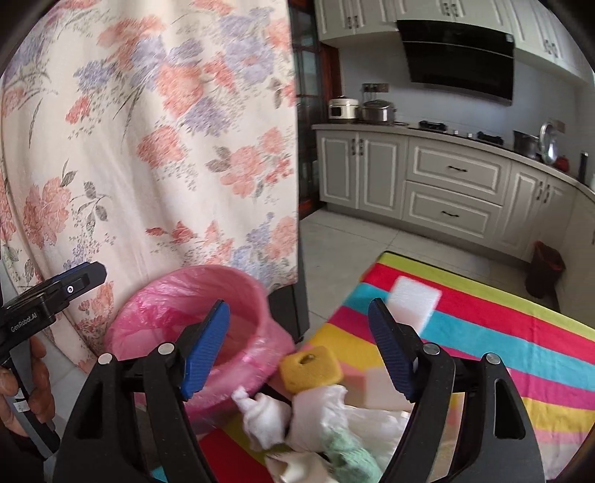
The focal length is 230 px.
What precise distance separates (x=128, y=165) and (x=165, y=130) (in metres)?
0.083

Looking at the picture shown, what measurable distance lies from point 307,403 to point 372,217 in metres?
1.777

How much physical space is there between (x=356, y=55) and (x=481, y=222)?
1.846m

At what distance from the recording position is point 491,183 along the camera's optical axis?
3.397 ft

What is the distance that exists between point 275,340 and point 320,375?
6.7 cm

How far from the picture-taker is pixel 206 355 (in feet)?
0.267

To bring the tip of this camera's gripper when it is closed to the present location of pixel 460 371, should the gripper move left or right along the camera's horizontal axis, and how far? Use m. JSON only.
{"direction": "right", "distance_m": 0.060}

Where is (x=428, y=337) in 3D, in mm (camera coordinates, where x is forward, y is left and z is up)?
(278, -191, -136)

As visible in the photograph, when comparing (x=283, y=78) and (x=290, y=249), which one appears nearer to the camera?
(x=283, y=78)

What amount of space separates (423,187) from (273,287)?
1.301 metres

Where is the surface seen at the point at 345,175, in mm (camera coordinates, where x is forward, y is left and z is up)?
(1768, -379, 562)

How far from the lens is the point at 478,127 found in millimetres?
1238

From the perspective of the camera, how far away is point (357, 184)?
1.742m

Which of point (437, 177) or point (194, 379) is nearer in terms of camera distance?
point (194, 379)

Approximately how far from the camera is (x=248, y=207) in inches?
19.67

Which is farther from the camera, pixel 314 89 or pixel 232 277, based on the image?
pixel 314 89

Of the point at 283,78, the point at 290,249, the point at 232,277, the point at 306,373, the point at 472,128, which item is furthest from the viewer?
the point at 472,128

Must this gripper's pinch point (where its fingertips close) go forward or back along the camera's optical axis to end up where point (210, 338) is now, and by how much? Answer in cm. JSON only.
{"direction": "back", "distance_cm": 4.1}

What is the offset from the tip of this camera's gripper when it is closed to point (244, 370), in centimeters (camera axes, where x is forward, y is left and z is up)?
(7.0, 5.5, -8.8)

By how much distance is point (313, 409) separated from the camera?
0.175 meters

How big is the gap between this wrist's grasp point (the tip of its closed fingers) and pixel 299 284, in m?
0.676

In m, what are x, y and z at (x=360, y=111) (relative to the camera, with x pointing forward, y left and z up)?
(1.646, -0.517, 1.127)

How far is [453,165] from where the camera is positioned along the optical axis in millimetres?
1176

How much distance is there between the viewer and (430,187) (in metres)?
1.356

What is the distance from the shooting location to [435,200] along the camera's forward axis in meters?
1.373

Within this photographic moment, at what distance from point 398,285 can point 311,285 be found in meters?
1.014

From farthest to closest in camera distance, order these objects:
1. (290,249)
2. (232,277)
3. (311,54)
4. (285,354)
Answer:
(311,54)
(290,249)
(232,277)
(285,354)
